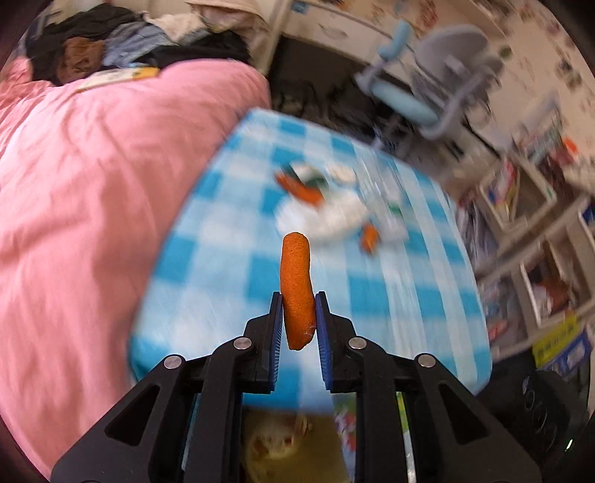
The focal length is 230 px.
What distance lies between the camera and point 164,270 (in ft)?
0.62

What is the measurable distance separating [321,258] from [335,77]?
1489 millimetres

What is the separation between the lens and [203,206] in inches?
9.68

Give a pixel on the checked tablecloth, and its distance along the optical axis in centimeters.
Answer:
(231, 268), 21.7 centimeters

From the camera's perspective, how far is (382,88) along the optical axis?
657mm

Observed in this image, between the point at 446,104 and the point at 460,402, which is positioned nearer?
the point at 460,402

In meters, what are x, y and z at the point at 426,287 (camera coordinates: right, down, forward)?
(0.189, 0.067, 0.290)

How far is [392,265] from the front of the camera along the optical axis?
294mm

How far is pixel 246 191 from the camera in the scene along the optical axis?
0.924ft

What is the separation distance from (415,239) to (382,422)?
0.36 metres

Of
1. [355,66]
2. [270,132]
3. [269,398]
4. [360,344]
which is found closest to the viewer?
[360,344]

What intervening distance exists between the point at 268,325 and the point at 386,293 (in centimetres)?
21.5

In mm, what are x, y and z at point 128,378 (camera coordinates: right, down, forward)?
(-137, 112, 123)

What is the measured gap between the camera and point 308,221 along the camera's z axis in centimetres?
27.4

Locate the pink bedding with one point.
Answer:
(93, 186)

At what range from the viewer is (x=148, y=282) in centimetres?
17.8

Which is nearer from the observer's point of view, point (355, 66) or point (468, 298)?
point (468, 298)

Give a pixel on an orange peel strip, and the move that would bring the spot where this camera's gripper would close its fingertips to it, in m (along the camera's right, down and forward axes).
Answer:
(296,289), offset (0.001, -0.010, -0.014)

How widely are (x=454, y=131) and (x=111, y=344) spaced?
3.233 ft

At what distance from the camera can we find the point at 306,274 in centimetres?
12.5
